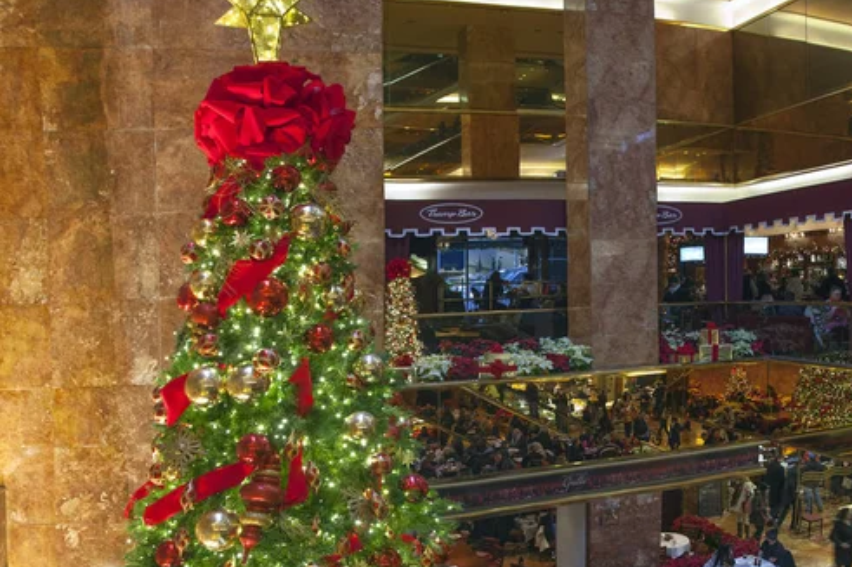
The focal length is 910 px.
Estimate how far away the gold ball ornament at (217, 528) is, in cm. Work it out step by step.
Edge pixels: (195, 530), (240, 530)
Physical span: about 19.5 cm
Span in pixels = 240 - 195 = 45 px
Depth = focal length * physical span / span in pixels = 910 * 19.5 / 45 = 394.3 cm
